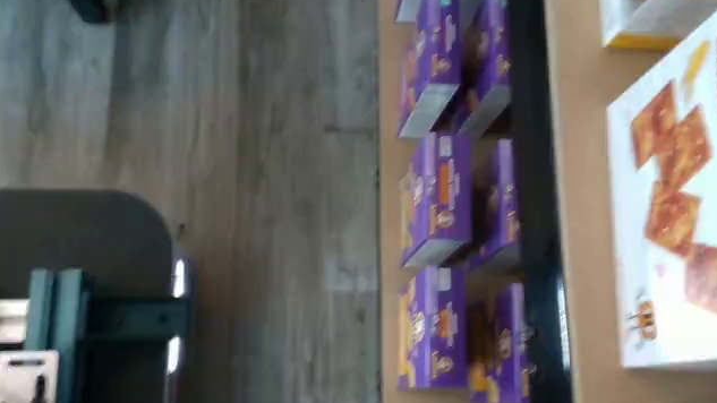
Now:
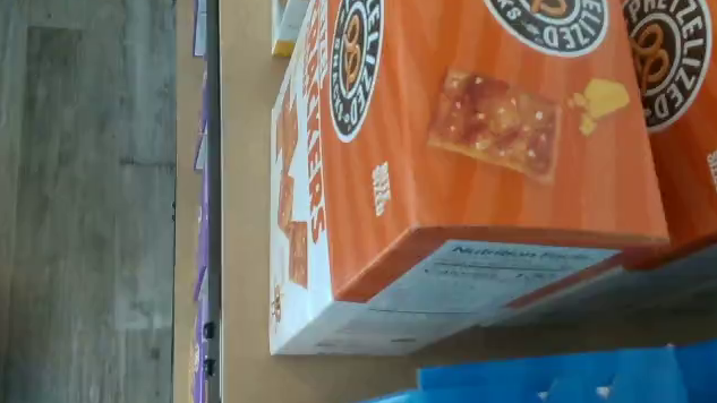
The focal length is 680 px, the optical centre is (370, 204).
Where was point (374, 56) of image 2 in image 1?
out of view
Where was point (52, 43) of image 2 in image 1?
[261, 13]
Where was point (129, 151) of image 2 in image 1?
[332, 118]
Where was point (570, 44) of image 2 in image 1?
out of view
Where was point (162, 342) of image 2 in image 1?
[367, 304]
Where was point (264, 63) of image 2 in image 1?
[592, 57]
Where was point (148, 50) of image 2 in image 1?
[349, 17]
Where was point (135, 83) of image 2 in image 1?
[337, 51]
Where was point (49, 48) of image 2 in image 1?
[258, 18]
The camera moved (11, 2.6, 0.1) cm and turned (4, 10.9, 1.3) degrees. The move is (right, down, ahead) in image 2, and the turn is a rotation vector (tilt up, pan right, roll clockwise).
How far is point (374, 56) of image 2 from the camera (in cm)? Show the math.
Match in image 1: out of view, so can't triangulate
Estimated depth: about 19.1 cm
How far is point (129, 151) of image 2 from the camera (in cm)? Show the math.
Match in image 1: (332, 118)
Lens distortion: small
With the camera's turn undone = (332, 118) rotated by (-4, -10.9, -1.3) degrees = (198, 167)
Shift in x = 198 - 129 = 69 px
Pixels from centre = 198 - 370 = -172 px
Depth = (focal length * move right - pixels from centre * move ahead) / shift = (680 * 11 - (-172) * 0.1) / 69 = (7480 - (-17.2)) / 69 = 7497.2 / 69 = 108.7 cm
